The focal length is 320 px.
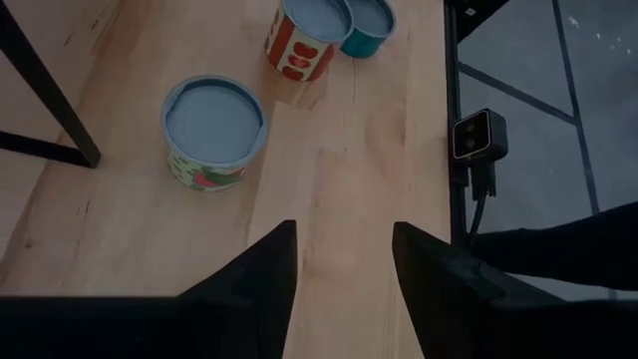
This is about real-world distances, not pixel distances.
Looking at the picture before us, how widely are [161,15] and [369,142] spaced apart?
0.700ft

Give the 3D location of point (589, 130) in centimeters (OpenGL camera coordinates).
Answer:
(183.7, 35.9, -218.4)

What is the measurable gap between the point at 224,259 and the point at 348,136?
158 millimetres

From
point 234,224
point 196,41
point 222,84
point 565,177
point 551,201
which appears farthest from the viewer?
point 565,177

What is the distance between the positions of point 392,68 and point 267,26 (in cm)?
14.2

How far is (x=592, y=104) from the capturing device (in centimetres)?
230.6

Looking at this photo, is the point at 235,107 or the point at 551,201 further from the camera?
the point at 551,201

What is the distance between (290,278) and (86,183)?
19.6cm

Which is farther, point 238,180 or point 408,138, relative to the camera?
point 408,138

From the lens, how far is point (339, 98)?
1.042 ft

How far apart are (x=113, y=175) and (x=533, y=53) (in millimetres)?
2684

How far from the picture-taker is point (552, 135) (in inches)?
78.08

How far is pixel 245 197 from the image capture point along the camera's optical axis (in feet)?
0.83

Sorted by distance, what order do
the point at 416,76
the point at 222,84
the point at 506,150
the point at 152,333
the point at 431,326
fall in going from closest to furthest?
the point at 152,333, the point at 431,326, the point at 222,84, the point at 506,150, the point at 416,76

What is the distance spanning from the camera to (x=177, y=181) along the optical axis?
0.777ft

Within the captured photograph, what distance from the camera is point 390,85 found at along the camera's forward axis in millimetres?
350

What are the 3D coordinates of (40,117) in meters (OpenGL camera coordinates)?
(-0.189, 0.044, -0.215)

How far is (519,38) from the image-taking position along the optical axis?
2.17 m

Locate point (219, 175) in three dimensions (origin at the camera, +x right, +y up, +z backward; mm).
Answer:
(-66, 5, -209)

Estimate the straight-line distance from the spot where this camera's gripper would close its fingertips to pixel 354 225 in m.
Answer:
0.17

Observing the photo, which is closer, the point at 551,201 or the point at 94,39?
the point at 94,39

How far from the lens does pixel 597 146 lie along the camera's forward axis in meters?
2.16

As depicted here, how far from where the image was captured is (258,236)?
0.25 metres

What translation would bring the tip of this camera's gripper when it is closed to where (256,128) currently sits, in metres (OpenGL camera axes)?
(-0.054, 0.056, -0.108)

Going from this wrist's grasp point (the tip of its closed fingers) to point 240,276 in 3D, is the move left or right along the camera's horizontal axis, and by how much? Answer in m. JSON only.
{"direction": "left", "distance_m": 0.027}

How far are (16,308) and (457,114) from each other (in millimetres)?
401

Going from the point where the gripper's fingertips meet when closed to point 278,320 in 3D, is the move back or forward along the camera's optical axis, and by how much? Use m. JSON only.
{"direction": "back", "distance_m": 0.034}
